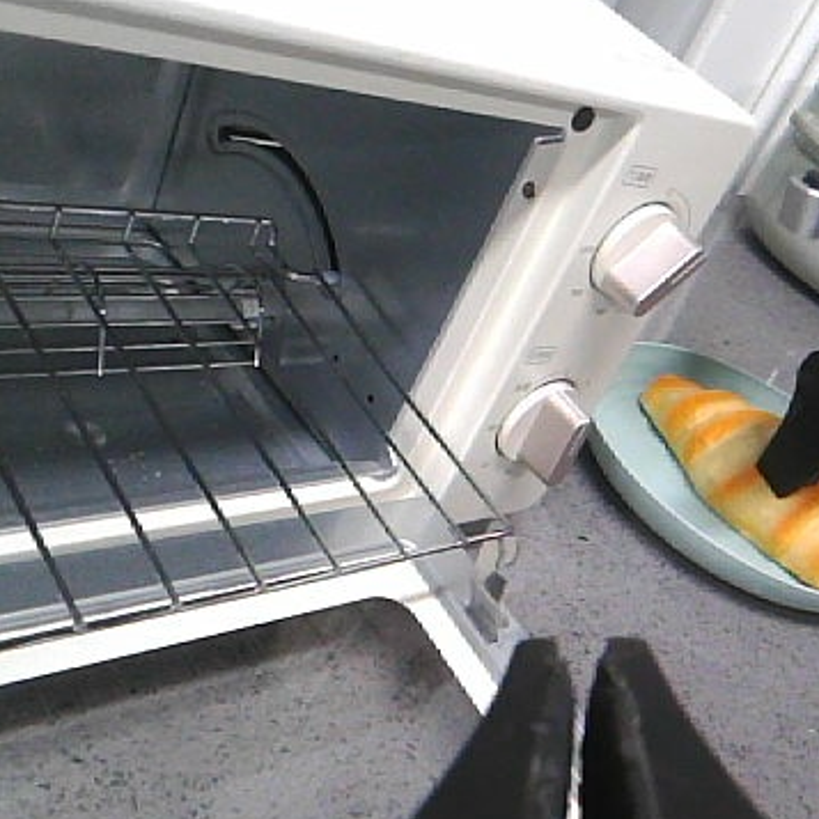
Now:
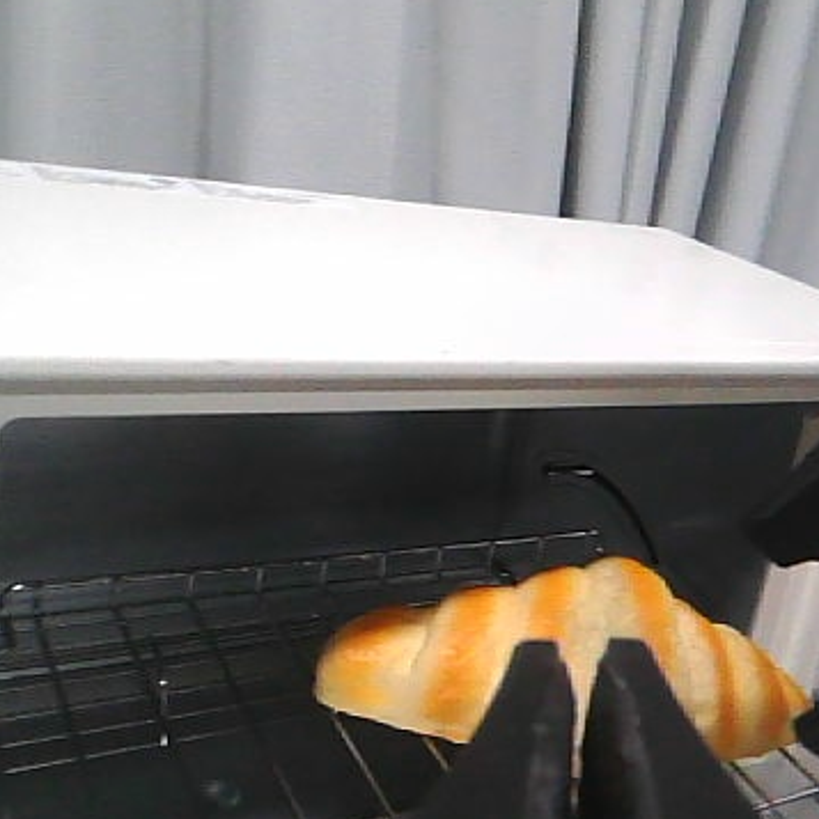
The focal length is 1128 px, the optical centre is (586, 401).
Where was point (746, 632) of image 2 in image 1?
[424, 363]
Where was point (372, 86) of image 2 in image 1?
out of view
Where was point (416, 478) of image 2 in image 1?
[51, 111]
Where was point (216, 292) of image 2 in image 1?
out of view
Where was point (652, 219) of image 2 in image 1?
out of view
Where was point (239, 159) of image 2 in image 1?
out of view
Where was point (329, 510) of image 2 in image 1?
out of view
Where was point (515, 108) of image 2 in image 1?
out of view
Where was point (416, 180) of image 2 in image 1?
out of view
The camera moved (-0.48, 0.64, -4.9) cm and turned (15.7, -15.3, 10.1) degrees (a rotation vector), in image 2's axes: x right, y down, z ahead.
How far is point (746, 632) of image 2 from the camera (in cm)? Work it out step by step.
Match in image 1: (424, 363)
Lens distortion: small
Without the rotation = (424, 363) rotated by (-15.7, 15.3, -10.1) degrees = (751, 680)
Shift in y = 680 - 632 = 48 px
Pixels from centre = 680 - 401 = 279 px
Depth = (focal length * move down - pixels from centre * move ahead) / shift = (1128 * 0.64 - 279 * (-4.9)) / 48 = (721.92 - (-1367.1)) / 48 = 2089.02 / 48 = 43.5 cm
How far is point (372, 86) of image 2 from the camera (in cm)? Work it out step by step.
Match in image 1: out of view, so can't triangulate
Estimated depth ≈ 59.3 cm
